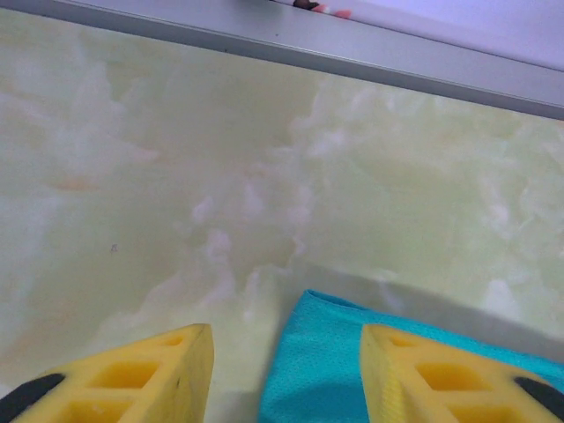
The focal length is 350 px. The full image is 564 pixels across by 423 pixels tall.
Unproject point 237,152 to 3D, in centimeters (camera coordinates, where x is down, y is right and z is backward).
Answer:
(-2.1, -1.6, -12.2)

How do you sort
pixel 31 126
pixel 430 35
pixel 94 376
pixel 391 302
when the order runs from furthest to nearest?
1. pixel 430 35
2. pixel 391 302
3. pixel 31 126
4. pixel 94 376

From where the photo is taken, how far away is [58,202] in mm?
107

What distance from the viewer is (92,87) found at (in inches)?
4.46

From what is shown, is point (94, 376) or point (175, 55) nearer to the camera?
point (94, 376)

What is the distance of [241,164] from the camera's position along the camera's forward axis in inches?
4.80

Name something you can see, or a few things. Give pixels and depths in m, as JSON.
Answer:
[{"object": "teal-green t-shirt", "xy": [352, 370], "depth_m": 0.120}]

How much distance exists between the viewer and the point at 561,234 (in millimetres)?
153

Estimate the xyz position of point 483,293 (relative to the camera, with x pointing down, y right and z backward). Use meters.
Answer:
(0.033, 0.081, -0.139)

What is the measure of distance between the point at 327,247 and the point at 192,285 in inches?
1.92

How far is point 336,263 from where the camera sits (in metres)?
0.13

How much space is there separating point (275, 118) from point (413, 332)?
93mm

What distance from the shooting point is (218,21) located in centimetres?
13.3

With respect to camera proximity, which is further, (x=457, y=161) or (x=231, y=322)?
(x=457, y=161)

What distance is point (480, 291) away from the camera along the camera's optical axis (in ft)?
0.46

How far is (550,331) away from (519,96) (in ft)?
0.35

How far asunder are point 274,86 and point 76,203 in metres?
0.08

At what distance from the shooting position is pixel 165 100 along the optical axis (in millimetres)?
118
